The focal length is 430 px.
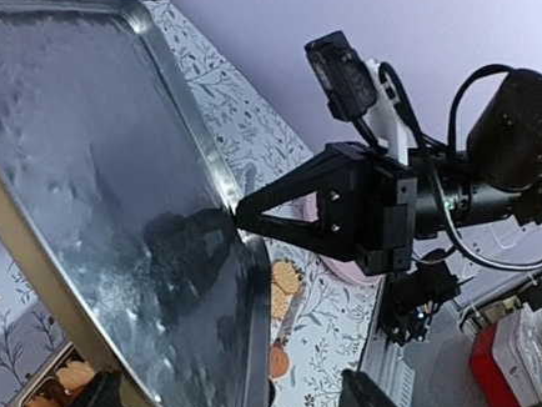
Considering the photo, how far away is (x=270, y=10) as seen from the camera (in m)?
0.806

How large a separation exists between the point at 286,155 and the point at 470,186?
0.526 m

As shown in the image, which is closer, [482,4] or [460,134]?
[482,4]

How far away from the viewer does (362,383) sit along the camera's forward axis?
0.088 metres

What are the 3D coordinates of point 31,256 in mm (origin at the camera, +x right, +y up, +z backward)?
(-54, -13, -86)

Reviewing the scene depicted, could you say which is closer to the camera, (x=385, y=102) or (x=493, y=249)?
(x=385, y=102)

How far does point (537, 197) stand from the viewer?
27.8 centimetres

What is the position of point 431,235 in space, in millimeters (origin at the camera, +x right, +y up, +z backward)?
(109, -22, -277)

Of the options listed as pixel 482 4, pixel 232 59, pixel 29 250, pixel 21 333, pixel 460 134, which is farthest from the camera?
pixel 232 59

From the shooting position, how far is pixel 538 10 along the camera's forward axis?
62.5 centimetres

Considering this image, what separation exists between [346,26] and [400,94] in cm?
59.5

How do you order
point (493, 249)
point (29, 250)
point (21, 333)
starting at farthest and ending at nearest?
point (493, 249) > point (21, 333) > point (29, 250)

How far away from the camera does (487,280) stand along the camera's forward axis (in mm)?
915

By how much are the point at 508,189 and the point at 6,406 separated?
15.20 inches

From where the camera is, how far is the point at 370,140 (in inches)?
10.51

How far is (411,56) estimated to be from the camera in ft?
2.473

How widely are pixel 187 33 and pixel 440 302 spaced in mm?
685

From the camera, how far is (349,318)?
62.9cm

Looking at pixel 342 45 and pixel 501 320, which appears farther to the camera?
pixel 501 320

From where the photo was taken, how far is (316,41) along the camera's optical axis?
0.804 ft

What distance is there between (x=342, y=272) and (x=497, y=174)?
1.421 ft

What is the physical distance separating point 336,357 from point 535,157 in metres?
0.421

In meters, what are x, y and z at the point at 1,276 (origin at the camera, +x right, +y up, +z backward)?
(-0.227, -0.066, -0.309)
